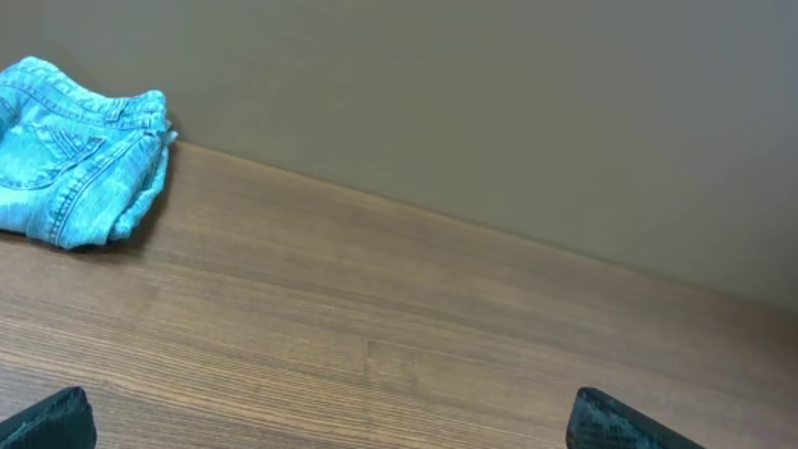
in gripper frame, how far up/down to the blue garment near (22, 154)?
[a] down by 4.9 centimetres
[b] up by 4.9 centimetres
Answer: a
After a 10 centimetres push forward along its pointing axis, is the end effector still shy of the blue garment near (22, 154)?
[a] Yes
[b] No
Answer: a
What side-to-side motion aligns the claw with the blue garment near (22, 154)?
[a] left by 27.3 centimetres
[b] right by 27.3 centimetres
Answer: a
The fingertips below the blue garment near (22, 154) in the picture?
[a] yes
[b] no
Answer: a
